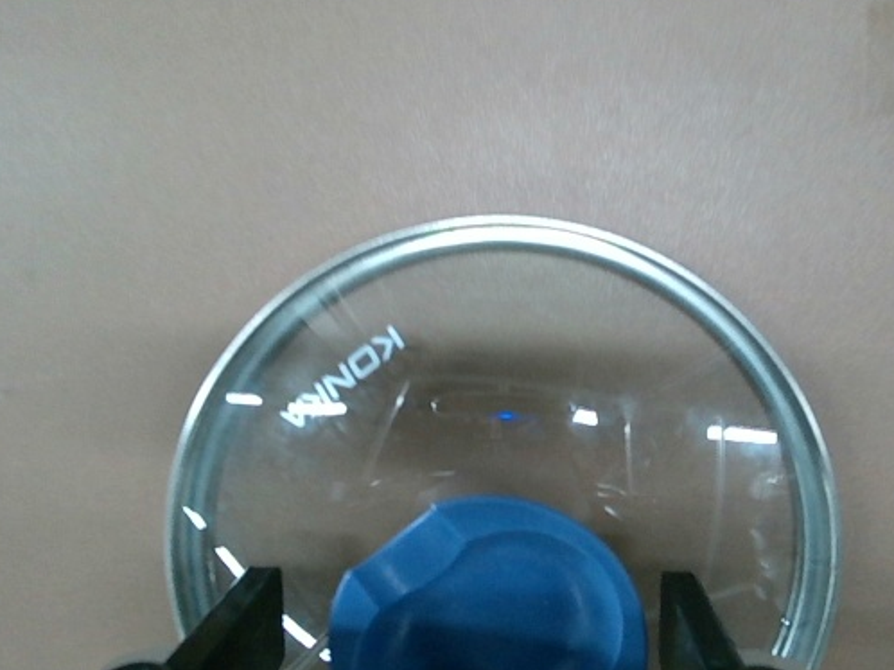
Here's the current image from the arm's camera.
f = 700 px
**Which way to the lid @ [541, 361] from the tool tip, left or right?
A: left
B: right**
B

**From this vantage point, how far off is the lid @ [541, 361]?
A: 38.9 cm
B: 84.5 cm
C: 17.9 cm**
C

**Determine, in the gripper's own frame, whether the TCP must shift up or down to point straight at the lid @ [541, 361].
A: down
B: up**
B

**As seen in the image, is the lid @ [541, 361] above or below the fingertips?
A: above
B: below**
A

